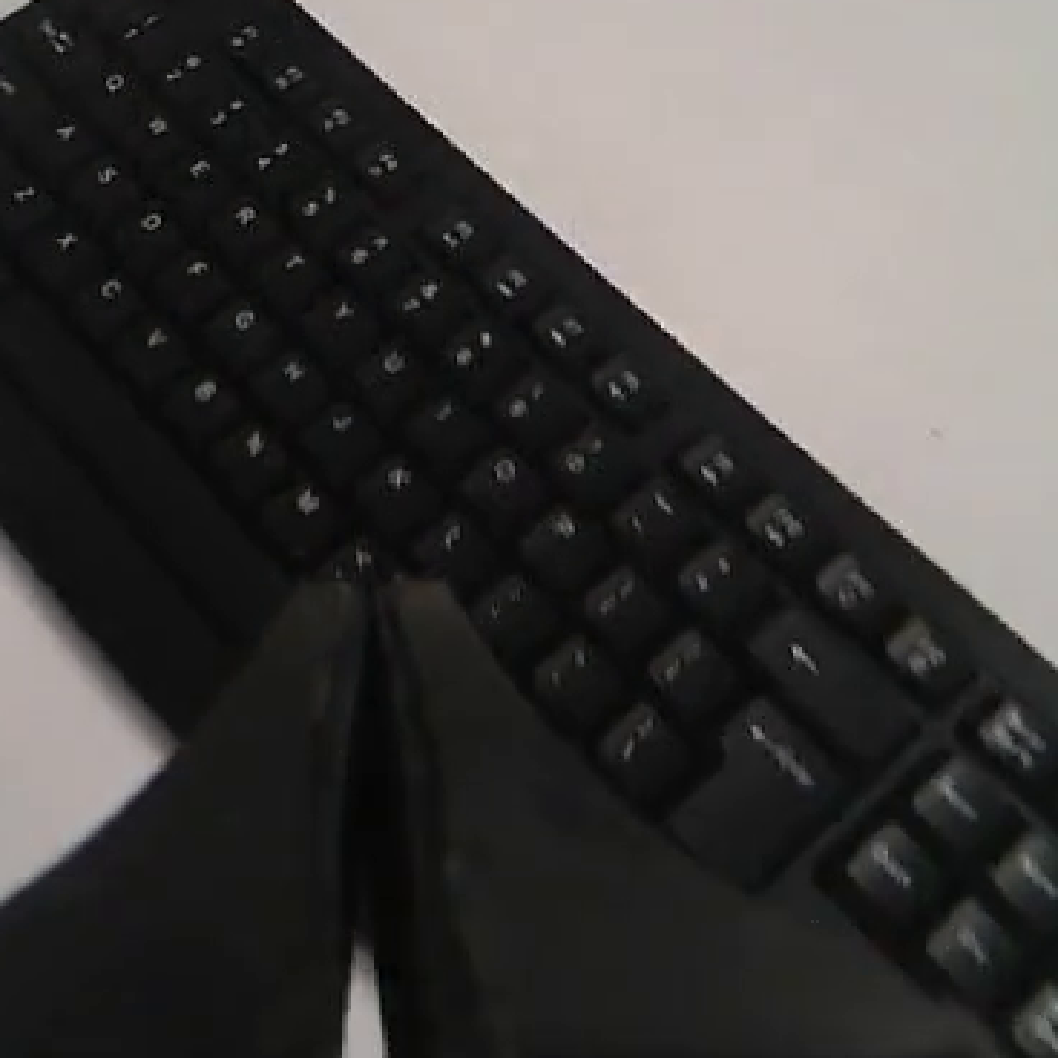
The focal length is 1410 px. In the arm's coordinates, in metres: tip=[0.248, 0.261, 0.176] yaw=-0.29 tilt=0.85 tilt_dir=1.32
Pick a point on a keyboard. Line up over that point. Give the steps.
Keyboard: pixel (297, 303)
Going straight down, the gripper lands at: (373, 972)
Offset right in the picture ≈ -0.018 m
Offset up in the picture ≈ 0.147 m
Picture right, in the arm's axes = (cos(yaw), sin(yaw)) = (cos(-0.29), sin(-0.29)) = (0.958, -0.286)
Picture up, in the arm's axes = (-sin(yaw), cos(yaw)) = (0.286, 0.958)
Move = offset right × picture right + offset up × picture up = -0.018 × (0.958, -0.286) + 0.147 × (0.286, 0.958) = (0.025, 0.146) m
New position = tip + move = (0.248, 0.261) + (0.025, 0.146) = (0.273, 0.407) m
Length of the move = √(0.025² + 0.146²) = 0.148 m
Lined up before moving (within 0.02 m)? 0.148 ≥ 0.02, so no
